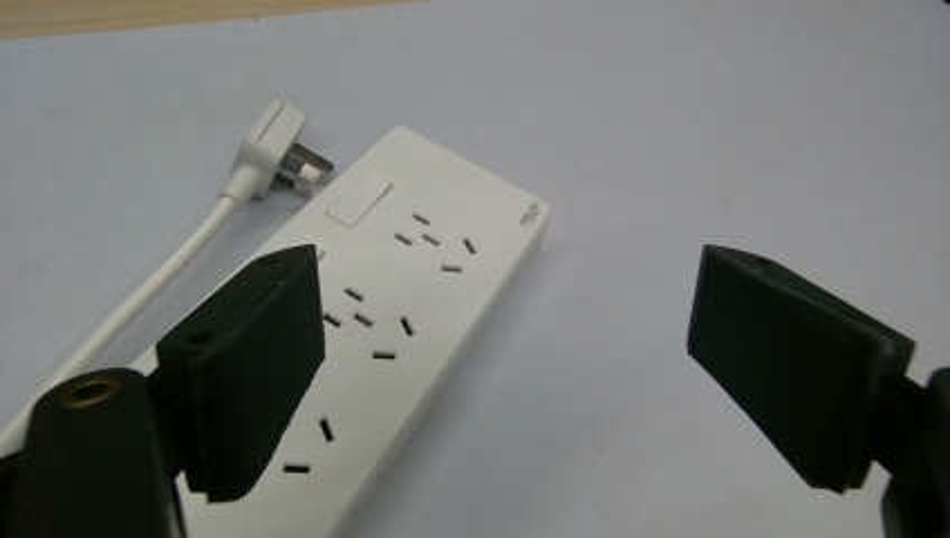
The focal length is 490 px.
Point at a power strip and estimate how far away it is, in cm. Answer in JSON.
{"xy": [424, 229], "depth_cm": 19.9}
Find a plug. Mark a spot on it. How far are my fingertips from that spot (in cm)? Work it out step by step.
Where the fingertips would meet: pixel (518, 277), depth ≈ 11.2 cm
Plug: pixel (272, 160), depth ≈ 20.3 cm
Forward = object depth - fingertip depth = 20.3 - 11.2 = 9.1 cm
Right of the fingertips ≈ -9.5 cm
Down from the fingertips ≈ -4.8 cm
Total distance = sqrt(forward^2 + right^2 + down^2) = sqrt(9.1^2 + (-9.5)^2 + (-4.8)^2) = 14.0 cm
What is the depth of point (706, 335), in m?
0.098
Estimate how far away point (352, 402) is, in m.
0.158
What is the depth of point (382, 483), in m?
0.166
